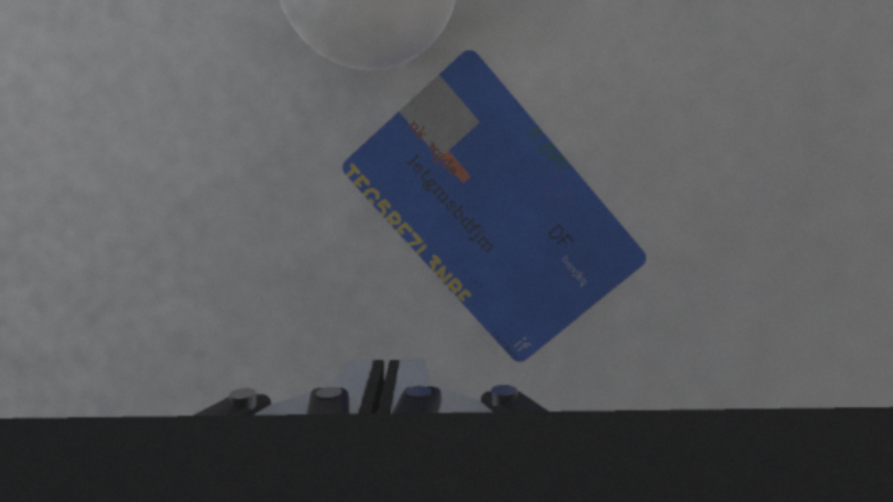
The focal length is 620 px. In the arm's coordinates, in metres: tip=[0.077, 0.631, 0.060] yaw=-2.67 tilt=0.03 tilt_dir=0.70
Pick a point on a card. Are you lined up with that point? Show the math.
Card: at (494, 208)
Spot straight below the gripper: (410, 301)
Gap right in the picture ≈ 0.027 m
Gap up in the picture ≈ 0.030 m
Picture right, in the arm's axes = (cos(yaw), sin(yaw)) = (cos(-2.67), sin(-2.67)) = (-0.891, -0.454)
Picture up, in the arm's axes = (-sin(yaw), cos(yaw)) = (0.454, -0.891)
Move = gap right × picture right + gap up × picture up = 0.027 × (-0.891, -0.454) + 0.030 × (0.454, -0.891) = (-0.010, -0.039) m
Goal = tip + move = (0.077, 0.631) + (-0.010, -0.039) = (0.067, 0.592) m
Length of the move = √((-0.010)² + (-0.039)²) = 0.040 m
Lined up (within 0.02 m)? 0.040 ≥ 0.02, so no
